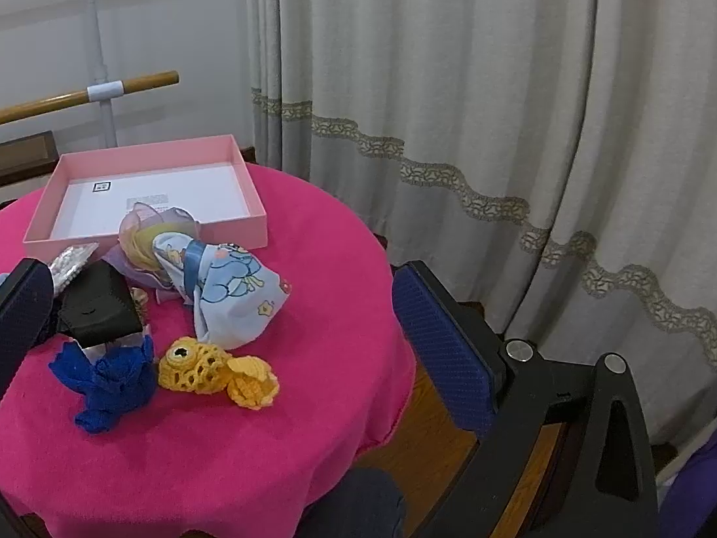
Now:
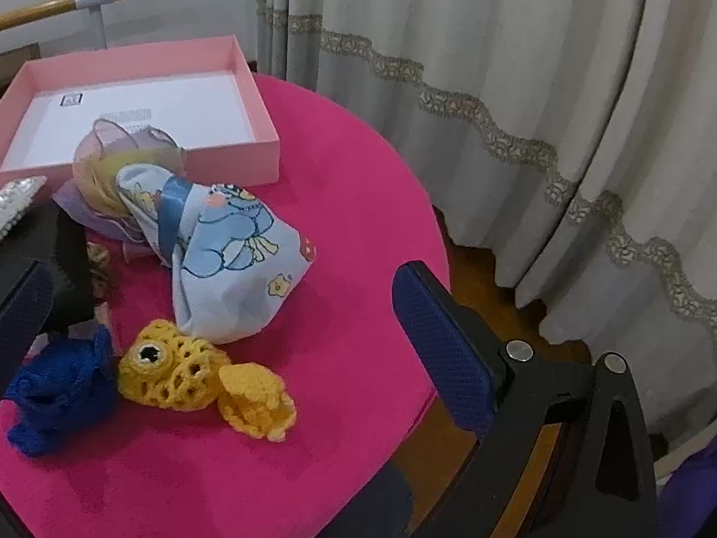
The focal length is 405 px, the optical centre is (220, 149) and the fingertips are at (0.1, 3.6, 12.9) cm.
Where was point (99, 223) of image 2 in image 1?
[139, 275]
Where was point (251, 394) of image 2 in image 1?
[248, 371]
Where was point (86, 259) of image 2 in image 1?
[130, 298]
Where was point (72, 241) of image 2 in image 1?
[121, 286]
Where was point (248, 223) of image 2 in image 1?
[243, 267]
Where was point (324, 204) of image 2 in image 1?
[301, 259]
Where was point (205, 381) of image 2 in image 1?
[218, 369]
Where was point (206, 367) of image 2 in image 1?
[219, 360]
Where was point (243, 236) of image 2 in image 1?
[240, 275]
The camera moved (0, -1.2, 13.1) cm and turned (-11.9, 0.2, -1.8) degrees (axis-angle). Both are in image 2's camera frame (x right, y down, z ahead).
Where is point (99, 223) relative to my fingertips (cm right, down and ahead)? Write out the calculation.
Same point in image 1: (139, 275)
Lens distortion: small
Without the rotation = (139, 275) rotated by (11.9, -0.2, 1.8) degrees = (138, 185)
Disparity in x = 138 - 99 = 39 px
Pixels from centre = 138 - 220 = -82 px
Depth = (focal length · move right - pixels from centre · move ahead) / disparity = (405 · 0 - (-82) · 13.1) / 39 = (0 - (-1074.2)) / 39 = 1074.2 / 39 = 27.5 cm
Right of the camera ≈ -8.5 cm
Down from the camera ≈ 5.2 cm
From the fingertips = (right, down, depth) - fingertips = (-8.5, 5.2, 27.5) - (0.1, 3.6, 12.9) = (-8.6, 1.6, 14.6) cm
Between the fingers? no
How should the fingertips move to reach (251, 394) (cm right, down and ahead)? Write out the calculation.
Same point in image 1: (248, 371)
Lens distortion: large, but it mostly cancels out here
Without the rotation = (248, 371) rotated by (11.9, -0.2, 1.8) degrees = (239, 272)
Disparity in y = 272 - 394 = -122 px
Pixels from centre = 272 - 149 = 123 px
Depth = (focal length · move down - pixels from centre · move ahead) / disparity = (405 · (-1.2) - 123 · 13.1) / (-122) = (-486 - 1611.3) / (-122) = -2097.3 / (-122) = 17.2 cm
Right of the camera ≈ 1.5 cm
Down from the camera ≈ 12.0 cm
From the fingertips = (right, down, depth) - fingertips = (1.5, 12.0, 17.2) - (0.1, 3.6, 12.9) = (1.4, 8.4, 4.3) cm
Between the fingers? no
